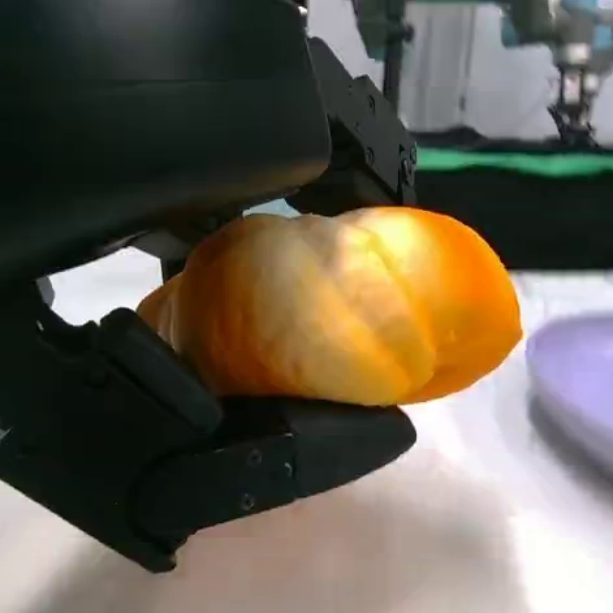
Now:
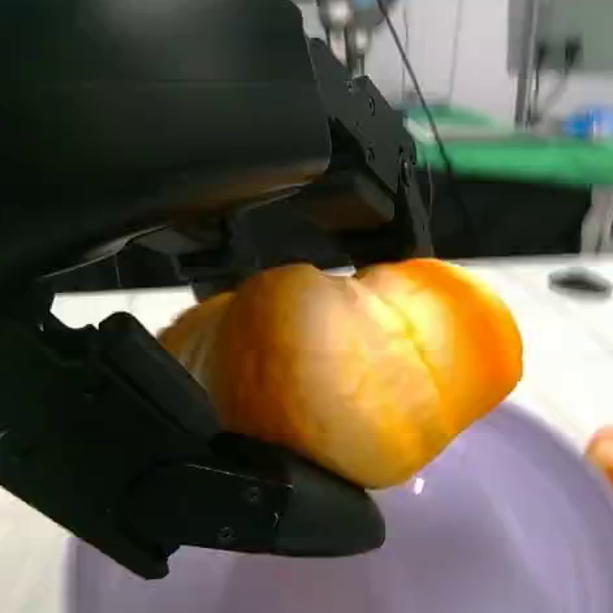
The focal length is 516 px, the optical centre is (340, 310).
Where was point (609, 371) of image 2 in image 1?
out of view
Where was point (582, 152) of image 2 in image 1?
out of view
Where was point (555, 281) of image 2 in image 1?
out of view
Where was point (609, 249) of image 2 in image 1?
out of view
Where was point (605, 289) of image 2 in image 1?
out of view
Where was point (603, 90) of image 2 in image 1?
out of view
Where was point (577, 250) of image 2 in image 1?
out of view
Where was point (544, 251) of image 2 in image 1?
out of view
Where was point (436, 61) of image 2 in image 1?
out of view
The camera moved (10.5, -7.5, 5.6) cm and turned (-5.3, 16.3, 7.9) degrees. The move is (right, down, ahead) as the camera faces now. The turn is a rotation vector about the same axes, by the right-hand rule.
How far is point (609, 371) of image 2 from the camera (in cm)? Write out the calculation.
Match in image 1: out of view, so can't triangulate
Depth by eye ≈ 34.1 cm
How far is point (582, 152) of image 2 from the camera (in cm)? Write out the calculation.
Match in image 1: out of view, so can't triangulate
Depth by eye ≈ 69.9 cm
